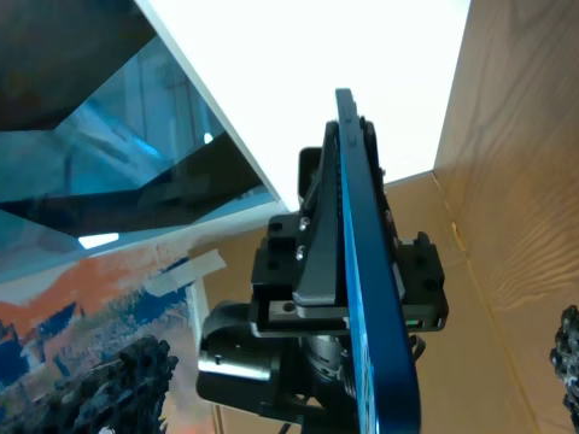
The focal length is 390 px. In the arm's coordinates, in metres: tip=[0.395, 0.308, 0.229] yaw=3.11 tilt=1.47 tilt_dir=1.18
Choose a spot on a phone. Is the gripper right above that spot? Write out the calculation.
Phone: pixel (368, 277)
Going straight down, the gripper lands: right of the image
Gap right in the image ~ -0.019 m
Gap up in the image ~ 0.005 m
Image right, in the arm's axes = (cos(yaw), sin(yaw)) = (cos(3.11), sin(3.11)) = (-1.000, 0.032)
Image up, in the arm's axes = (-sin(yaw), cos(yaw)) = (-0.032, -1.000)
Move = gap right * image right + gap up * image up = -0.019 * (-1.000, 0.032) + 0.005 * (-0.032, -1.000) = (0.019, -0.006) m
Goal = tip + move = (0.395, 0.308) + (0.019, -0.006) = (0.414, 0.302) m
Length of the move = sqrt(0.019**2 + (-0.006)**2) = 0.01992 m
Lined up (within 0.02 m)? 0.01992 < 0.02, so yes
